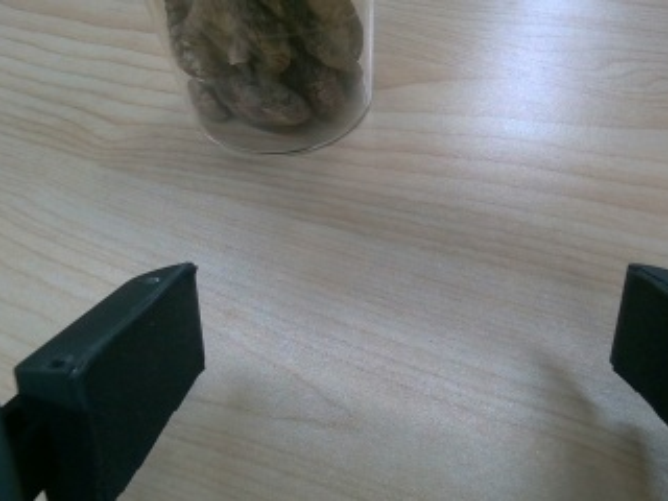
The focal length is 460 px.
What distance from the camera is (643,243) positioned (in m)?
0.12

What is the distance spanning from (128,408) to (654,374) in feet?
0.28

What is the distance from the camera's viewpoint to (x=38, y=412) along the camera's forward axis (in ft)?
0.19

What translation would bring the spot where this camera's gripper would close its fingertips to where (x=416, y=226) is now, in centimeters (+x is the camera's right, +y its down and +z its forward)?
(0.7, -1.3, 1.9)

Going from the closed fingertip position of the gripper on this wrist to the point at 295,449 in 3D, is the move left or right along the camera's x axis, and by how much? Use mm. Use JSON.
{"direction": "left", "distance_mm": 26}

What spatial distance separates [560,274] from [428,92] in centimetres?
8.2

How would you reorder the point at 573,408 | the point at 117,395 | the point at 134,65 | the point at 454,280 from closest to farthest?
the point at 117,395 → the point at 573,408 → the point at 454,280 → the point at 134,65

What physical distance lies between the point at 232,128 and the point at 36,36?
0.373ft

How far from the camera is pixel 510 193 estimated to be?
0.443 ft

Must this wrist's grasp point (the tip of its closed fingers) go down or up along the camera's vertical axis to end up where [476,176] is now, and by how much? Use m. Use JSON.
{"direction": "up", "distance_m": 0.030}

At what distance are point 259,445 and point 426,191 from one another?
3.31 inches

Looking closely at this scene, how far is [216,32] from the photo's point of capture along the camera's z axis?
0.382ft

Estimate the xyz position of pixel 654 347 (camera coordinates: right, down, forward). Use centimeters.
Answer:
(5.6, 1.7, 7.4)

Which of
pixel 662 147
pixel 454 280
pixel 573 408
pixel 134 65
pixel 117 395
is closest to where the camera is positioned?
pixel 117 395

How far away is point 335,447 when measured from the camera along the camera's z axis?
99 mm

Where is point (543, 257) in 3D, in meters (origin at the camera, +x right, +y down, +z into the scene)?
(0.059, 0.002, 0.122)

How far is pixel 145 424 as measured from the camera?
70 mm

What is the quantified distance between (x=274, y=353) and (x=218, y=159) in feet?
0.23

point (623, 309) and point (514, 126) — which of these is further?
point (514, 126)

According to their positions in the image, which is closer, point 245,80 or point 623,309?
point 623,309

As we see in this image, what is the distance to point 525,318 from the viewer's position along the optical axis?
11.3cm

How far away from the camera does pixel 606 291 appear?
11.5 cm

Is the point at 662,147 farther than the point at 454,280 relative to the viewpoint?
Yes

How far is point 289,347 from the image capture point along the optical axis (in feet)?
0.37

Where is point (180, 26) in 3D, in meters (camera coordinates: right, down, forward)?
(-0.039, -0.058, 0.120)

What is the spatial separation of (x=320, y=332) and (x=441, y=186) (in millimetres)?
59

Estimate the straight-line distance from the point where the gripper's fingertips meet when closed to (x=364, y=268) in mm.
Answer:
15
